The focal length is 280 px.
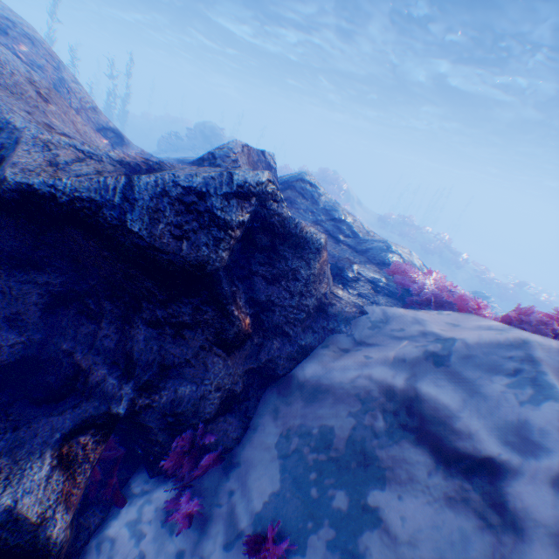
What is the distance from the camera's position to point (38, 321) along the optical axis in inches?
123

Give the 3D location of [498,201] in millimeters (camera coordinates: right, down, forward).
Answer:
(61646, -22025, 78750)

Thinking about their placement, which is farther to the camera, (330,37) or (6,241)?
(330,37)

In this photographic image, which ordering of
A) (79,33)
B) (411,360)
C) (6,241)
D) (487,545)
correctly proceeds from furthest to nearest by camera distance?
(79,33), (411,360), (6,241), (487,545)

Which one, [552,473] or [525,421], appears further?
[525,421]

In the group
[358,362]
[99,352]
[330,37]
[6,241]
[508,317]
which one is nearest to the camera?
[6,241]

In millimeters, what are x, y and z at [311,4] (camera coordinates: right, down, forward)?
(1918, -16524, 16812)

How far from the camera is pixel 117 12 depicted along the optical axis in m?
32.3

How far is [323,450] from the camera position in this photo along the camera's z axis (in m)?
3.18

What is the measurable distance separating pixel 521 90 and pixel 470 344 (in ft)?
76.4

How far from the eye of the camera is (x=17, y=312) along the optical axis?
301cm

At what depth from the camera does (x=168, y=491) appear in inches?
125

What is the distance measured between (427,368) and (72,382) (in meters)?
4.11

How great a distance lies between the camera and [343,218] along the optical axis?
6.90 meters

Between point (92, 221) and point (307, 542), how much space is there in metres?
3.68

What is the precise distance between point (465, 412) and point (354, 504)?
1.50 m

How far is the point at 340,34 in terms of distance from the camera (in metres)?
19.1

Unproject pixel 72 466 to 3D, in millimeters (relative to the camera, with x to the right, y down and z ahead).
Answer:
(-1755, 1585, 2365)

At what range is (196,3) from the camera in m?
22.2

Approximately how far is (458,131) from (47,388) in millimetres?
39117

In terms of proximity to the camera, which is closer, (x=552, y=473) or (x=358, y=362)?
(x=552, y=473)

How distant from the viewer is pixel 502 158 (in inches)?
1364

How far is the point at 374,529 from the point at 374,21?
884 inches
